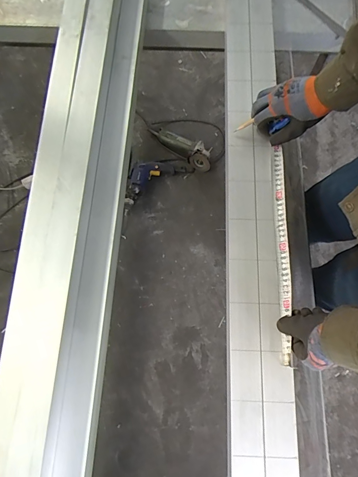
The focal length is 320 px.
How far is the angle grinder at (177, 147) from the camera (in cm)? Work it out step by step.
Endpoints: (150, 127), (207, 171)
Actual size ≈ 30.6 cm
Size in the image = √((207 − 150)² + (171 − 127)²) = 72 px
Distance = focal length × actual size / size in the image = 320 × 30.6 / 72 = 136.0 cm
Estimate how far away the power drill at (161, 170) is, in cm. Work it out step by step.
Endpoints: (125, 204), (192, 168)
Actual size ≈ 31.6 cm
Size in the image = √((192 − 125)² + (204 − 168)²) = 76 px
Distance = focal length × actual size / size in the image = 320 × 31.6 / 76 = 133.1 cm
